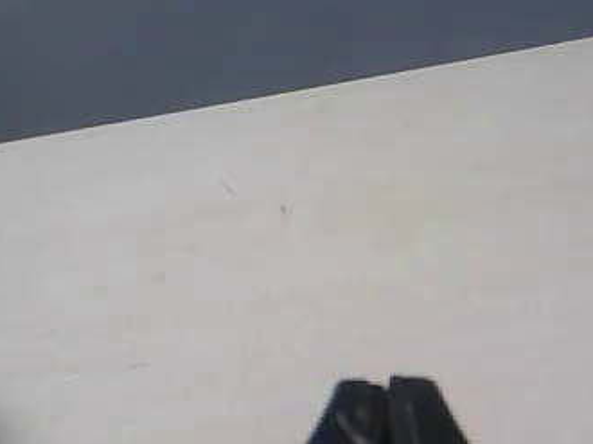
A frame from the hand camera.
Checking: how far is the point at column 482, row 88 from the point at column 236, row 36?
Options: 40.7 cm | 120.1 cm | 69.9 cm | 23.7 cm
40.7 cm
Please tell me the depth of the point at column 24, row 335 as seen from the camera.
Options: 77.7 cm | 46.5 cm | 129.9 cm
46.5 cm
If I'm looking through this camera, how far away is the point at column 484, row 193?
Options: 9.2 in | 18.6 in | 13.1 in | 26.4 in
18.6 in
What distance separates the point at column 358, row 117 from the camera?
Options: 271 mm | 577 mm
577 mm
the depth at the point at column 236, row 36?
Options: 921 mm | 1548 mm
921 mm
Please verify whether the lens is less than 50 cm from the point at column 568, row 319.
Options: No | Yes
Yes
